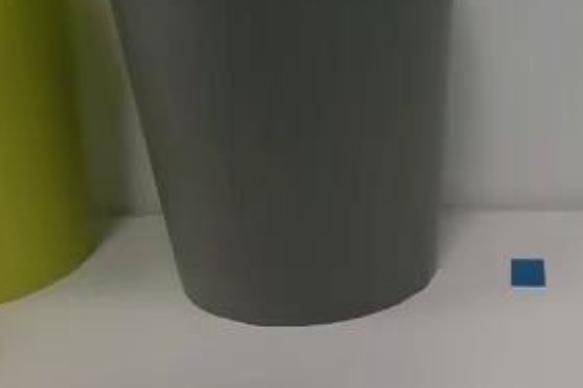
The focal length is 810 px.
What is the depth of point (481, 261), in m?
0.490
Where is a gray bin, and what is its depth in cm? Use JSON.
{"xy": [288, 72], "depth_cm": 37.4}
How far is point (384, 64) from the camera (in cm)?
38.3
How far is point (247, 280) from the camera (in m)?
0.426
